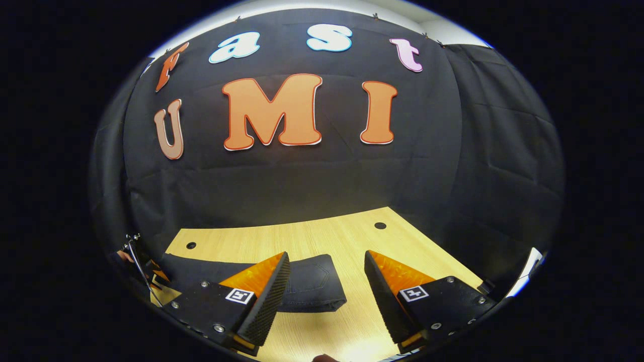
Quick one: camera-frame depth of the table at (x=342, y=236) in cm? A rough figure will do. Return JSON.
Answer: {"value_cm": 58}
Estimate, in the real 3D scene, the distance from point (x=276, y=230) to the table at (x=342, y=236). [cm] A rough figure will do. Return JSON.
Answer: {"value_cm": 28}
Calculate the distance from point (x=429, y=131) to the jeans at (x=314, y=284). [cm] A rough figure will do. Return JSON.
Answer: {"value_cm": 86}
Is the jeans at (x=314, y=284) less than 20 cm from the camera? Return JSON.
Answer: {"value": false}
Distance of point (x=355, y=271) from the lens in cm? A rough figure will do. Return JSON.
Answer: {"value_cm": 41}
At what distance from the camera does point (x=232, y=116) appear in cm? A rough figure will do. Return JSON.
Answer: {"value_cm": 46}
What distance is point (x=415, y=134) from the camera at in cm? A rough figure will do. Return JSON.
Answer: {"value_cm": 62}
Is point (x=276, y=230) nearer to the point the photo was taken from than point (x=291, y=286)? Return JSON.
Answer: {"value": false}
